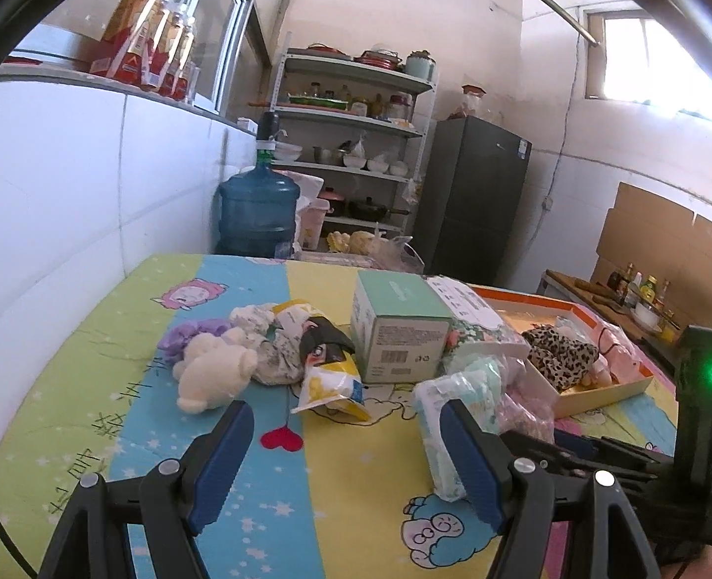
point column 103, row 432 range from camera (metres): 0.135
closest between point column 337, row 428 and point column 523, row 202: point column 337, row 428
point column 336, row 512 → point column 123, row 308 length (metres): 0.307
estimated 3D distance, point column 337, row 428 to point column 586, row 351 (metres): 0.260
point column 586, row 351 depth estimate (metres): 0.243
